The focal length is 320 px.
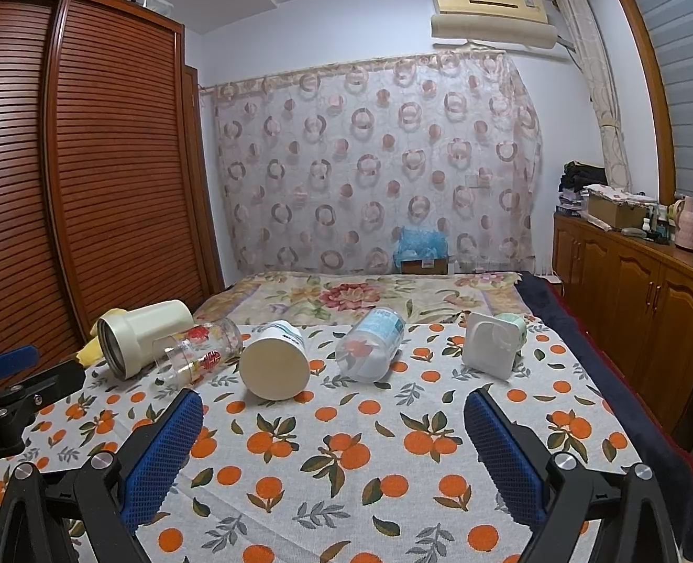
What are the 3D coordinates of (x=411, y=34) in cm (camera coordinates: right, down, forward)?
(47.0, -172.5, 172.3)

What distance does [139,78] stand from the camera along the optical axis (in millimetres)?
897

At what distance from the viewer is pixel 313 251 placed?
91.29 inches

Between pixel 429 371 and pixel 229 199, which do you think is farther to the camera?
pixel 229 199

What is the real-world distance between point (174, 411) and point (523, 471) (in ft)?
0.341

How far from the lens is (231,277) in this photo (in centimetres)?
242.6

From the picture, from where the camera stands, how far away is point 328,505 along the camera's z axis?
0.186 meters

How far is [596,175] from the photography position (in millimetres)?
1532

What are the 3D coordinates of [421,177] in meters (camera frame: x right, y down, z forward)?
(0.505, -0.696, 2.045)

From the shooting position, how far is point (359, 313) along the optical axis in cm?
118.6

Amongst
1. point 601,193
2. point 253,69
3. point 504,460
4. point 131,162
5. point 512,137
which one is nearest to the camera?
point 504,460

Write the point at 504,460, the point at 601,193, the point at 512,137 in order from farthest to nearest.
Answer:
1. the point at 512,137
2. the point at 601,193
3. the point at 504,460

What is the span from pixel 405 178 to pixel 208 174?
55.90 inches

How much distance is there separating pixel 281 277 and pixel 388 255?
916 mm

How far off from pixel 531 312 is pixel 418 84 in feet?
5.415

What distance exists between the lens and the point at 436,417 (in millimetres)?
265

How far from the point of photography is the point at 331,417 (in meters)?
0.282

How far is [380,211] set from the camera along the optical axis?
85.11 inches

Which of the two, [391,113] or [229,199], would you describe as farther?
[229,199]

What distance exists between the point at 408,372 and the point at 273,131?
7.178ft

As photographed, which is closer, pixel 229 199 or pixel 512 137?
pixel 512 137

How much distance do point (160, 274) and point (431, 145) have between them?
1776 mm

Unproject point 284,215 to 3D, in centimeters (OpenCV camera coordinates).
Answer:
(-44.6, -47.9, 227.2)
